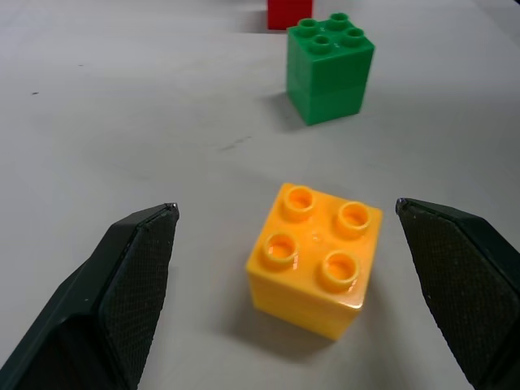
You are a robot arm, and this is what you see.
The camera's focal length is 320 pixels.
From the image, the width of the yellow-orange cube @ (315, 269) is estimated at 3 centimetres.
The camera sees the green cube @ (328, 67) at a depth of 14 centimetres.
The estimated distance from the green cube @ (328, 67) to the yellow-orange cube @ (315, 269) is 9 centimetres.
